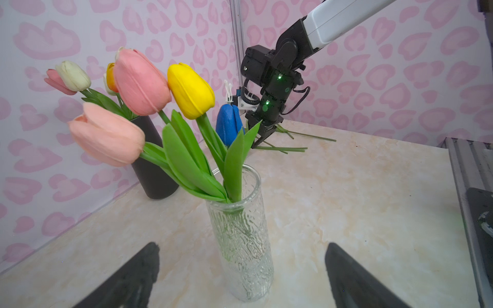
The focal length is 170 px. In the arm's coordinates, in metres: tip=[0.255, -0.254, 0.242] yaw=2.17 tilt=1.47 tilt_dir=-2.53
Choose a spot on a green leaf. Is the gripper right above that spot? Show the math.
Green leaf: at (233, 162)
Spot straight below the gripper: below the image
Offset right in the image ~ -0.005 m
Offset up in the image ~ 0.082 m
Image right, in the arm's axes = (cos(yaw), sin(yaw)) = (cos(2.17), sin(2.17)) = (-0.564, 0.826)
Image up, in the arm's axes = (-sin(yaw), cos(yaw)) = (-0.826, -0.564)
Move = offset right * image right + offset up * image up = -0.005 * (-0.564, 0.826) + 0.082 * (-0.826, -0.564) = (-0.065, -0.050) m
New position = tip + move = (0.255, -0.254) + (-0.065, -0.050) = (0.190, -0.304) m
Distance to move = sqrt((-0.065)**2 + (-0.050)**2) = 0.082 m
Lined up (within 0.02 m)? 0.082 >= 0.02, so no
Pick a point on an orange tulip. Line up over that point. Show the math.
Orange tulip: at (112, 139)
Spot straight below the gripper: below the image
Offset right in the image ~ -0.079 m
Offset up in the image ~ 0.051 m
Image right, in the arm's axes = (cos(yaw), sin(yaw)) = (cos(2.17), sin(2.17)) = (-0.564, 0.826)
Image up, in the arm's axes = (-sin(yaw), cos(yaw)) = (-0.826, -0.564)
Move = offset right * image right + offset up * image up = -0.079 * (-0.564, 0.826) + 0.051 * (-0.826, -0.564) = (0.002, -0.094) m
New position = tip + move = (0.255, -0.254) + (0.002, -0.094) = (0.257, -0.348) m
Distance to move = sqrt(0.002**2 + (-0.094)**2) = 0.094 m
Already lined up (within 0.02 m)? 0.094 >= 0.02, so no
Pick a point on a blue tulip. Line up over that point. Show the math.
Blue tulip: at (228, 124)
Spot straight below the gripper: below the image
Offset right in the image ~ -0.008 m
Offset up in the image ~ 0.121 m
Image right, in the arm's axes = (cos(yaw), sin(yaw)) = (cos(2.17), sin(2.17)) = (-0.564, 0.826)
Image up, in the arm's axes = (-sin(yaw), cos(yaw)) = (-0.826, -0.564)
Move = offset right * image right + offset up * image up = -0.008 * (-0.564, 0.826) + 0.121 * (-0.826, -0.564) = (-0.095, -0.075) m
New position = tip + move = (0.255, -0.254) + (-0.095, -0.075) = (0.160, -0.329) m
Distance to move = sqrt((-0.095)**2 + (-0.075)**2) = 0.121 m
Already lined up (within 0.02 m)? 0.121 >= 0.02, so no
